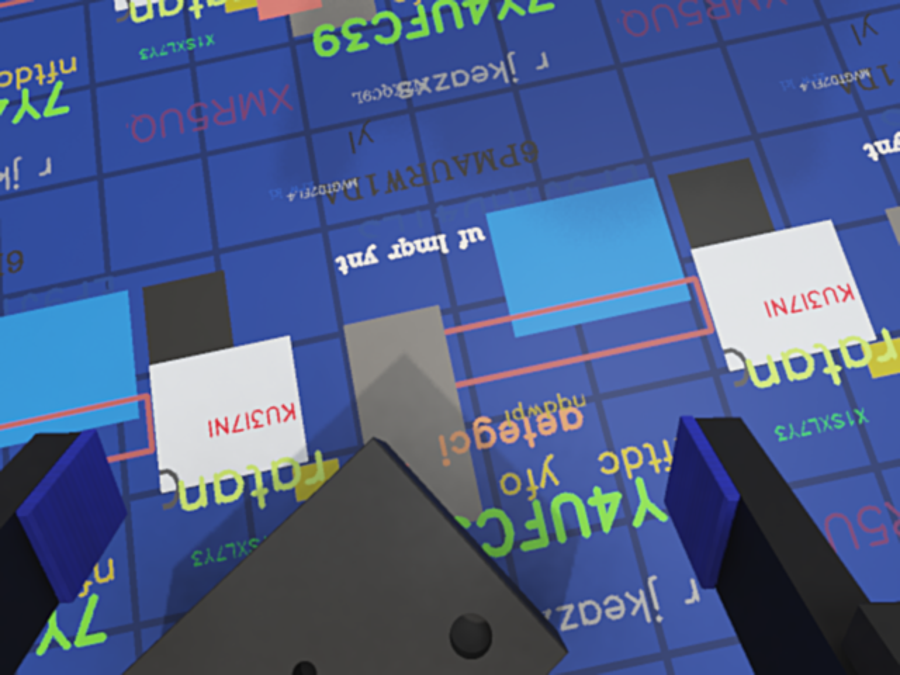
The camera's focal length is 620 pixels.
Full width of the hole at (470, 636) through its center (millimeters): 10
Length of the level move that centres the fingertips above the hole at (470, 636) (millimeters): 38
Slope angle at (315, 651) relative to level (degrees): 0
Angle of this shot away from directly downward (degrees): 13
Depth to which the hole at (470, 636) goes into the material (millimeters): 6
